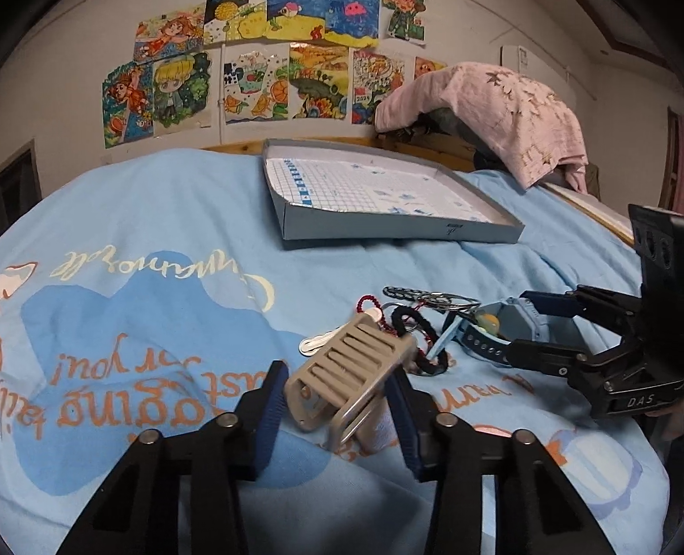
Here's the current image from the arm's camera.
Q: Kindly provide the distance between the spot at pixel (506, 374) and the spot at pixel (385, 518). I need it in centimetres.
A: It comes to 11.7 cm.
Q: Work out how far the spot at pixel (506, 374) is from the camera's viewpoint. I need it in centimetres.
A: I'd estimate 14.1 cm.
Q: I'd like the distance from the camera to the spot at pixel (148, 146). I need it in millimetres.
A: Close to 815 mm.
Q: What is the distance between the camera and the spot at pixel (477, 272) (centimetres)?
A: I'd estimate 25.4 cm.
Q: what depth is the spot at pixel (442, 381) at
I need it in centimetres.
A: Maybe 13.4 cm.
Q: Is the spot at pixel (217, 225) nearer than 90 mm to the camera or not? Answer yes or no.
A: no
